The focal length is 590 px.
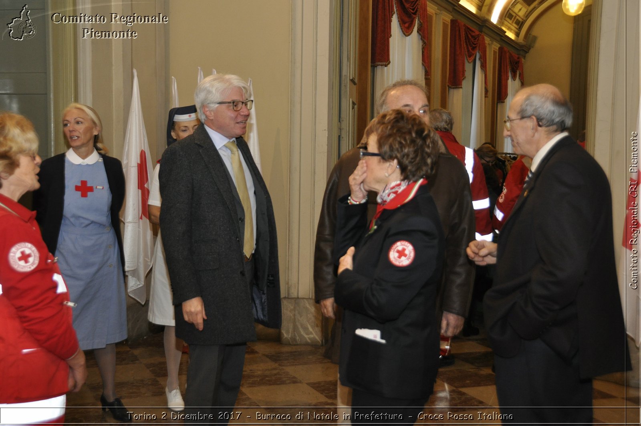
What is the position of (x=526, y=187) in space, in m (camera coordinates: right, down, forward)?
(0.72, -0.09, 2.06)

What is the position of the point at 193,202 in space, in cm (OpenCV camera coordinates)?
(-52, -4, 241)

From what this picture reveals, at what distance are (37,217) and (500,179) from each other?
501cm

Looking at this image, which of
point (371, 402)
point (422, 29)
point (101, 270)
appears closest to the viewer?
point (371, 402)

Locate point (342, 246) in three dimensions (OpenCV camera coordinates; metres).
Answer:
(0.09, 0.13, 2.26)

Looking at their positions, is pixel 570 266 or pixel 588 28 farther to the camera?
pixel 588 28

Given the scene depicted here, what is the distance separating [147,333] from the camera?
4.94 metres

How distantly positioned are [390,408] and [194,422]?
0.96m

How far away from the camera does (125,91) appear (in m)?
4.64

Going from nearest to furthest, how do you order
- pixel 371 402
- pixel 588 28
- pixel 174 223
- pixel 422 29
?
pixel 371 402 < pixel 174 223 < pixel 422 29 < pixel 588 28

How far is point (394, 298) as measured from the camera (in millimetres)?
1713

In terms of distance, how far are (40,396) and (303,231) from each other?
3.14 m

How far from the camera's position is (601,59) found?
394 centimetres

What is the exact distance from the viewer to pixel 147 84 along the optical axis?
486 cm

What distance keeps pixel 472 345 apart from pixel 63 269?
130 inches

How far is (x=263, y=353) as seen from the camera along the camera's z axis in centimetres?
446

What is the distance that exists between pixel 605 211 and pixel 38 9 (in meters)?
4.25

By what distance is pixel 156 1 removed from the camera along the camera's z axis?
15.8 ft

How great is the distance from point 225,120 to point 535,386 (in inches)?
62.5

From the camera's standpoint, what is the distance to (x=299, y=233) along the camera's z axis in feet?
15.5

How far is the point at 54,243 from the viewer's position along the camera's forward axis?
3186 mm

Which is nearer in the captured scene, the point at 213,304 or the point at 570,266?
the point at 570,266

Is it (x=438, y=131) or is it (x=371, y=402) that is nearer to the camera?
(x=371, y=402)
